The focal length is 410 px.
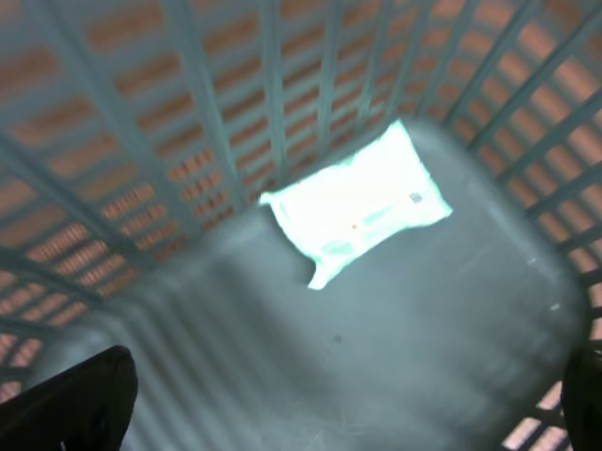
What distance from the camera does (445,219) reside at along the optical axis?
31.5 cm

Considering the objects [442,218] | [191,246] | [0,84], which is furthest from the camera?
[442,218]

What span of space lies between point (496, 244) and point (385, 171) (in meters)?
0.106

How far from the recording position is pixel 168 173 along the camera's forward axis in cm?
20.1

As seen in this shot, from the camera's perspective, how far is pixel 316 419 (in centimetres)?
27.1

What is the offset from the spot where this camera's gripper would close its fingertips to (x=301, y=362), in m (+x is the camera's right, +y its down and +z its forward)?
(-0.008, 0.061, 0.187)

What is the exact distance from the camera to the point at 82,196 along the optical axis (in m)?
0.179

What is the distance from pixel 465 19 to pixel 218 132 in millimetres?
153

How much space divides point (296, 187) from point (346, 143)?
0.049 m

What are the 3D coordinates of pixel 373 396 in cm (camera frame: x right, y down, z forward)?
(5.0, 11.8, 27.6)

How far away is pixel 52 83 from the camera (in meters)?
0.132

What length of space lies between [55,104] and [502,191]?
0.293 metres

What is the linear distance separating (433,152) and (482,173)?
4.3cm

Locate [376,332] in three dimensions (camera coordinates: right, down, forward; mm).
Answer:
(55, 77, 290)

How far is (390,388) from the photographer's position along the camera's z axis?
278mm

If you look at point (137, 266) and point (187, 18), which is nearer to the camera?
point (187, 18)

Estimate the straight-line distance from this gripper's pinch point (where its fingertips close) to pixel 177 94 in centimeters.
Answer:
12.4

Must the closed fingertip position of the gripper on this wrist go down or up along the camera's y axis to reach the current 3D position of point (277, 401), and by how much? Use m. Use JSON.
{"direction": "down", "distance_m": 0.084}

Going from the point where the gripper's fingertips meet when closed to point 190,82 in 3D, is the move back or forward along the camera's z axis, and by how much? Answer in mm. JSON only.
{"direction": "forward", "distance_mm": 68}

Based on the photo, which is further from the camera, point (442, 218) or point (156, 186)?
point (442, 218)

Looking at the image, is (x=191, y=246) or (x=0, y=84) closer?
(x=0, y=84)

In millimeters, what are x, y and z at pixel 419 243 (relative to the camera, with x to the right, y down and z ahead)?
(93, 14, 310)

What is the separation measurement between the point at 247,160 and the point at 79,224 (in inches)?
3.48

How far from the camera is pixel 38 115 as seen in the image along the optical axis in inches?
5.42

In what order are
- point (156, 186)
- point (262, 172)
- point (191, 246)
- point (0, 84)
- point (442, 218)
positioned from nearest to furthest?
point (0, 84) < point (156, 186) < point (262, 172) < point (191, 246) < point (442, 218)

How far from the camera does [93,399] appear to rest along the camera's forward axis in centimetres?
8.6

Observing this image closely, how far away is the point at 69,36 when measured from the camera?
12.3 centimetres
